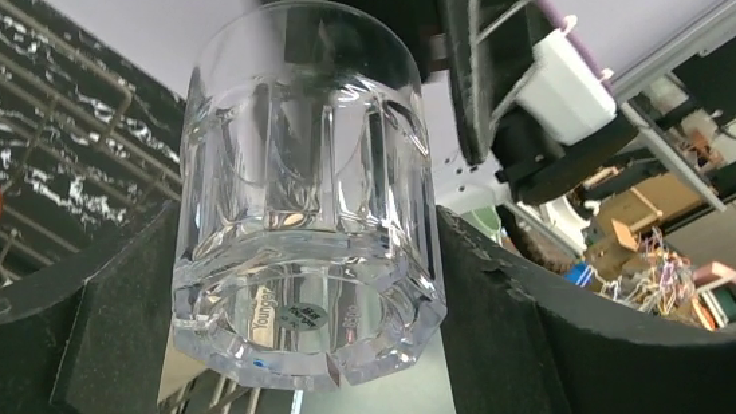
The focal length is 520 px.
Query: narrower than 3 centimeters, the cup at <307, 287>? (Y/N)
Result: N
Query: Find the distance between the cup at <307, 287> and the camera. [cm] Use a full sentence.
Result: Measured from the camera, the cup at <307, 287> is 11.3 centimeters away.
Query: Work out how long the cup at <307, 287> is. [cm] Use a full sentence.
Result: From one end to the other, the cup at <307, 287> is roughly 11.2 centimeters.
